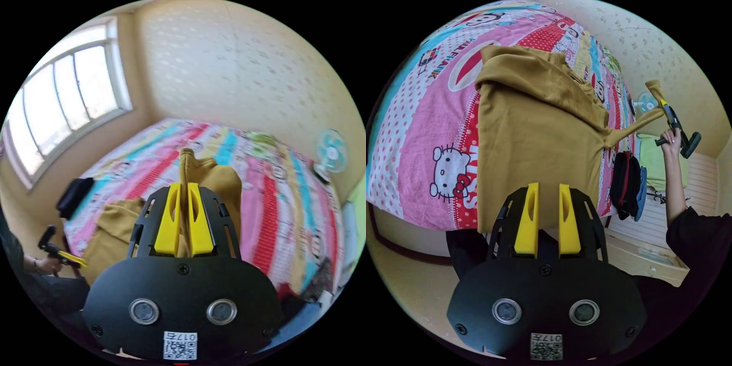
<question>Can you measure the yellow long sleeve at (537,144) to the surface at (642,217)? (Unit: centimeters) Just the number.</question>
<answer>276.7</answer>
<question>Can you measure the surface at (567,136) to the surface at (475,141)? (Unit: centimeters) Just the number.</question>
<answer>22.2</answer>
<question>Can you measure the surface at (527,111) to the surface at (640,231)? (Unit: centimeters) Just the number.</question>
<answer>295.8</answer>
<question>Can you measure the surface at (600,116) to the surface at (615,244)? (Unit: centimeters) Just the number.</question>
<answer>220.0</answer>
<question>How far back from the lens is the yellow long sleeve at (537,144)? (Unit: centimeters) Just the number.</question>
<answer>21.7</answer>
